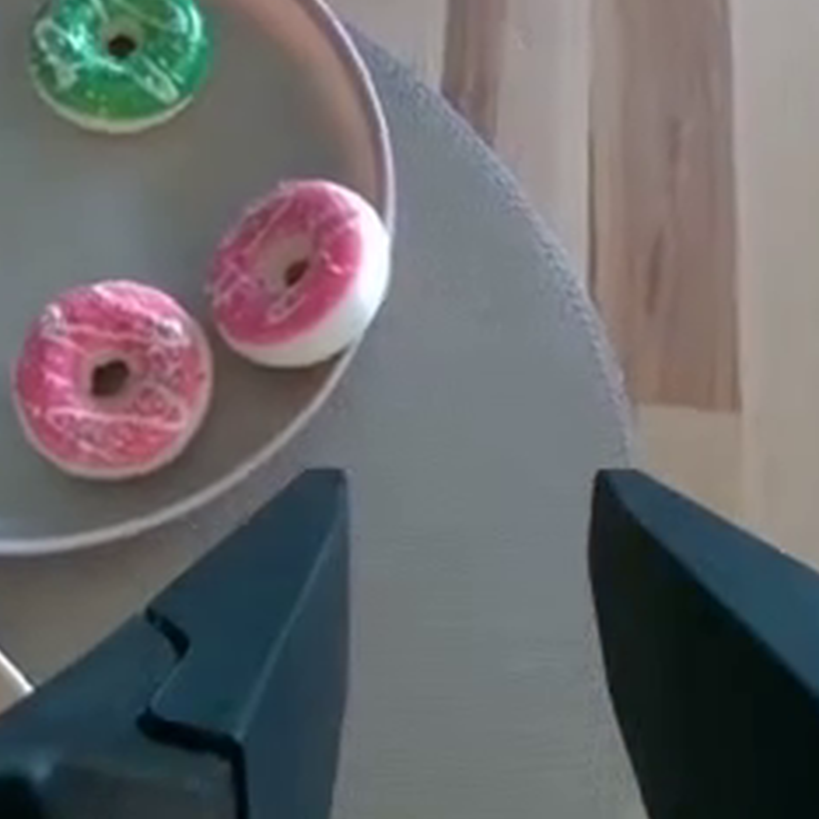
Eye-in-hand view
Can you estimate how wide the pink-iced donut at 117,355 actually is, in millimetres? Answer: Roughly 47 mm
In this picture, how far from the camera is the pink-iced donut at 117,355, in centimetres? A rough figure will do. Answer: Roughly 28 cm
